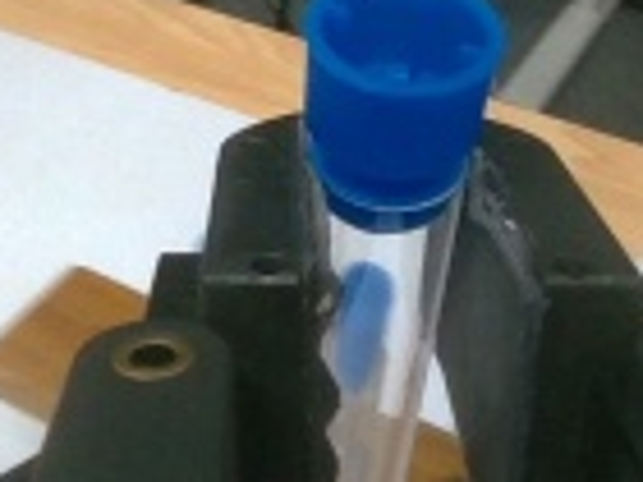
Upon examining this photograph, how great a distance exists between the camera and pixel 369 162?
0.231ft

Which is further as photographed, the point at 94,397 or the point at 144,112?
the point at 144,112

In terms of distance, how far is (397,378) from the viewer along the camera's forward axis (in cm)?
8.5

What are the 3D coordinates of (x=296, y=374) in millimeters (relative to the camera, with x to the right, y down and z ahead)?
(-2, 10, 76)

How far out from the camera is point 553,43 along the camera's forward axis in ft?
5.400

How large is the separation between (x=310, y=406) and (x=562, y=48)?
164.3 cm

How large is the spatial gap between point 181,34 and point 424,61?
0.450 meters

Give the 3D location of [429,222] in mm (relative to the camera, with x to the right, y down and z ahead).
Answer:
(8, -1, 75)

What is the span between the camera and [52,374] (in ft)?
0.676

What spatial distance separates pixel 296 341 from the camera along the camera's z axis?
7.4 cm

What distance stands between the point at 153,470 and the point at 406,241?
2.6 centimetres

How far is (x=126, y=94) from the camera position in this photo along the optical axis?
1.403ft

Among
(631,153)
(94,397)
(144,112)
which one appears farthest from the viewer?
(631,153)

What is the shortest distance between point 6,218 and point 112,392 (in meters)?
0.317

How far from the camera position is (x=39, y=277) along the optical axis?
34.5 cm

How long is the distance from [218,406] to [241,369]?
1.0 cm

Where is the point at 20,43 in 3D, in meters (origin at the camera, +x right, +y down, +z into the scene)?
(-0.141, -0.092, 0.453)

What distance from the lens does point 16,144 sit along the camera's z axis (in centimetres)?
39.8

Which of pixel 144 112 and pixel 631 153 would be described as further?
pixel 631 153

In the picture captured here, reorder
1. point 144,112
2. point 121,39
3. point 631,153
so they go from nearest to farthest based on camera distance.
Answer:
point 144,112, point 631,153, point 121,39

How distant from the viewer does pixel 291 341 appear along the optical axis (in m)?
0.074

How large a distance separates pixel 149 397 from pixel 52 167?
1.113 feet
